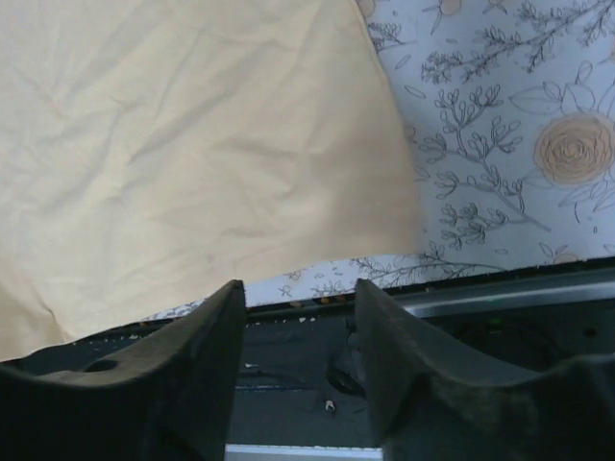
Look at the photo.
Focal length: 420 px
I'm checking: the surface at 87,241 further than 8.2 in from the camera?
Yes

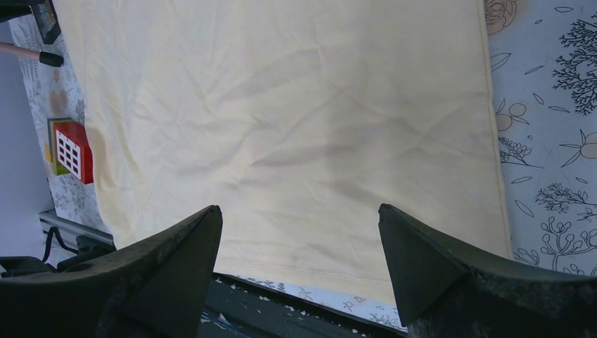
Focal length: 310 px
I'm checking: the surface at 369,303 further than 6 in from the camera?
Yes

